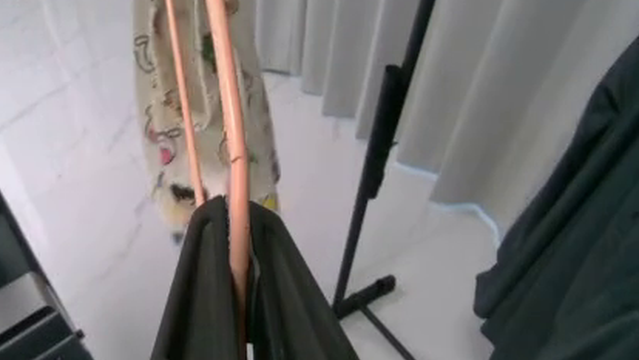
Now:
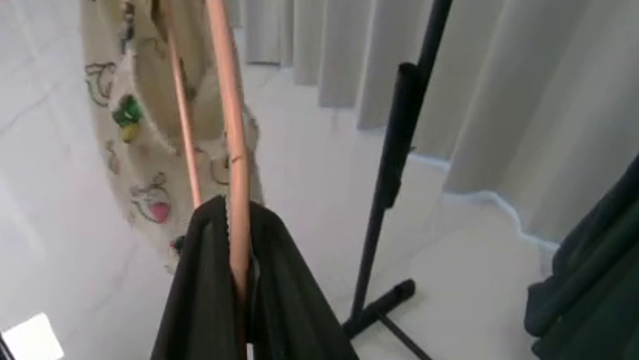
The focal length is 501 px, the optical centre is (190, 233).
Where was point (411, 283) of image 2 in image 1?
[392, 278]
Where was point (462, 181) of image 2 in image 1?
[447, 192]
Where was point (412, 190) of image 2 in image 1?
[400, 197]
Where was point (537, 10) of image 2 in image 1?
[521, 36]
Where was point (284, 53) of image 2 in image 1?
[294, 63]
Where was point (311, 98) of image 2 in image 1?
[315, 106]
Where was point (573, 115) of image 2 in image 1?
[548, 134]
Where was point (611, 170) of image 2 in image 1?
hidden
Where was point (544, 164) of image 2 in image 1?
[521, 179]
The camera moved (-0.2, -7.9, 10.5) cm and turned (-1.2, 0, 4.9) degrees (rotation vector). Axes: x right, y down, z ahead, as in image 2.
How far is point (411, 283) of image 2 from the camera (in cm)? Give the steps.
Match in image 1: (392, 278)
Lens distortion: small
Without the rotation = (392, 278) rotated by (1.2, 0, -4.9) degrees = (394, 250)
Parallax in y = 250 - 283 = -33 px
Pixels from centre = 250 - 233 = 17 px
Depth = (focal length · move down - pixels from centre · move ahead) / parallax = (501 · (-7.9) - 17 · 10.5) / (-33) = (-3957.9 - 178.5) / (-33) = -4136.4 / (-33) = 125.3 cm
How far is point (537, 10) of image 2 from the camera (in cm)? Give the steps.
Match in image 1: (521, 36)
Lens distortion: too large to triangulate
Estimated depth ≈ 104.6 cm
